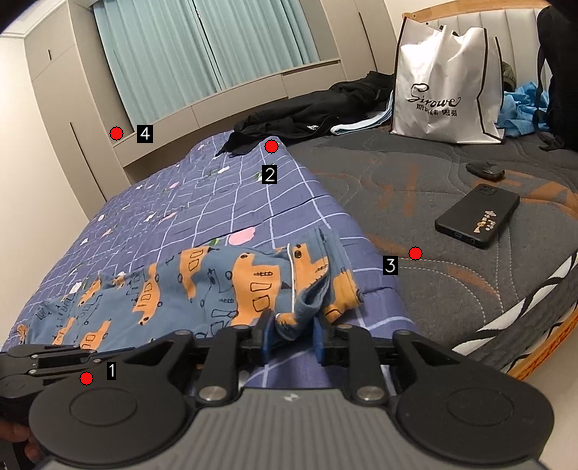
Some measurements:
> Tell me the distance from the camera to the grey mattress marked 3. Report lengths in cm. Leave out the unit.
28.2
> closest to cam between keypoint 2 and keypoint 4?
keypoint 2
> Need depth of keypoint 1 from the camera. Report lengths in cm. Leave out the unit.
4.9
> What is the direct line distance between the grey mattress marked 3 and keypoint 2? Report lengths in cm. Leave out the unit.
54.8
